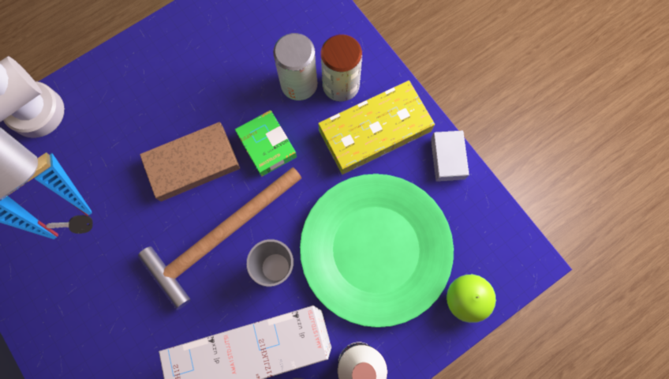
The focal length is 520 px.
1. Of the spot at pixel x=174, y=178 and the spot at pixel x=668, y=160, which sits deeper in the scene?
spot at pixel x=668, y=160
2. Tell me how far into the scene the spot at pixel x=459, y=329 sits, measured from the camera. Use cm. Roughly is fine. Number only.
83
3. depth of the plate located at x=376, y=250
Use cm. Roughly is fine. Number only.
86
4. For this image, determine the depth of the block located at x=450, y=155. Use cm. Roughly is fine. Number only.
87
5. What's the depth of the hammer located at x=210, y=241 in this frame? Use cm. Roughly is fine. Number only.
85
